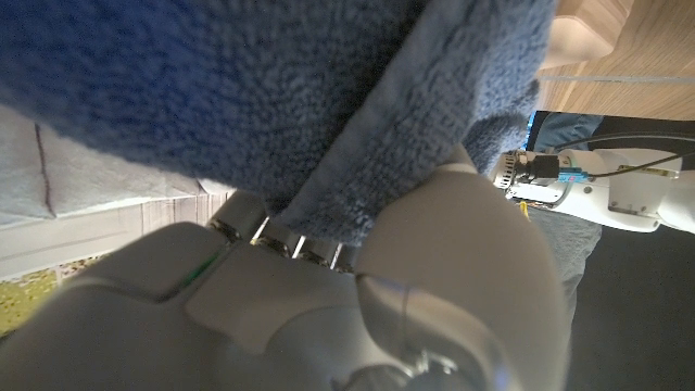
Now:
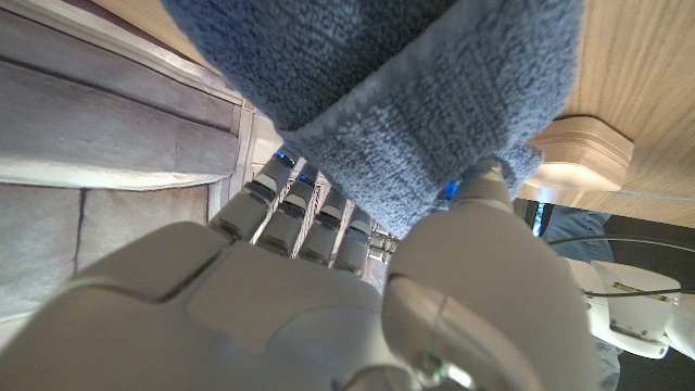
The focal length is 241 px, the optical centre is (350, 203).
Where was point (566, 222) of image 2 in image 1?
[551, 137]
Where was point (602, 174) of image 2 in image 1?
[597, 30]
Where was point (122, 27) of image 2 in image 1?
out of view
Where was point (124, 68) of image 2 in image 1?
out of view
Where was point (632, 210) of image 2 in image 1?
[617, 104]
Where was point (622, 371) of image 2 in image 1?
[584, 269]
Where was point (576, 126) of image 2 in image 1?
out of view
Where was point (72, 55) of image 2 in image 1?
out of view
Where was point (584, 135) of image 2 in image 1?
out of view
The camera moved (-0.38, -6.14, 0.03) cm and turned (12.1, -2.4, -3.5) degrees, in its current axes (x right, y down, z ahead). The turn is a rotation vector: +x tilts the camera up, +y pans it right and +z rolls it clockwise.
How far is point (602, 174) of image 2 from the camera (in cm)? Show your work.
Same point in image 1: (597, 30)
Lens distortion: small, but non-square pixels can throw off triangulation
Depth by eye ≈ 25.0 cm
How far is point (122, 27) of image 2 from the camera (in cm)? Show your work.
Same point in image 1: out of view, so can't triangulate
Depth by eye ≈ 33.1 cm
